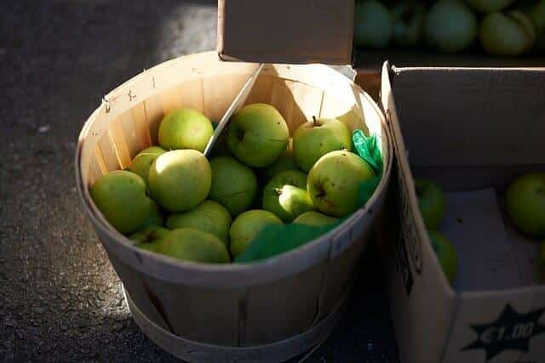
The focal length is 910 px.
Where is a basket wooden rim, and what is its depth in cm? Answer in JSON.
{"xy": [228, 271], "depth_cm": 102.3}
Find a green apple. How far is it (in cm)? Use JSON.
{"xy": [193, 246], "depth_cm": 111.1}
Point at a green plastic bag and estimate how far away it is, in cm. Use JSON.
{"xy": [310, 233], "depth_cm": 108.1}
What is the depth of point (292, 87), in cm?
138.7
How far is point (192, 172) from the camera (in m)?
1.216
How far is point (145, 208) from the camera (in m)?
1.204
